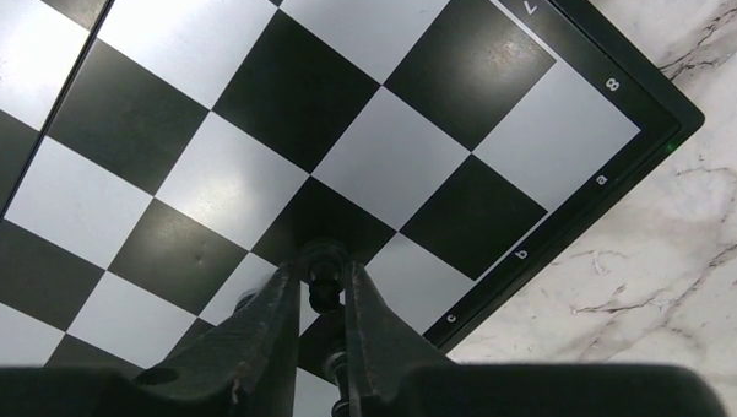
the spot at (429, 107) z distance from camera: 13.9 centimeters.
the spot at (720, 59) distance from the spot at (429, 107): 8.8 centimeters.
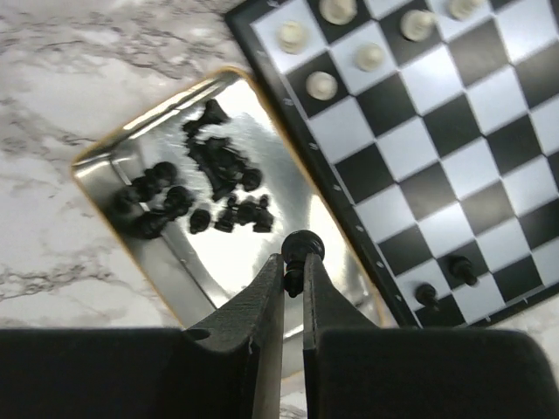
the spot at (12, 216) z distance from camera: 28.7 centimeters.
the spot at (406, 205) distance from the spot at (12, 216): 27.9 centimeters.
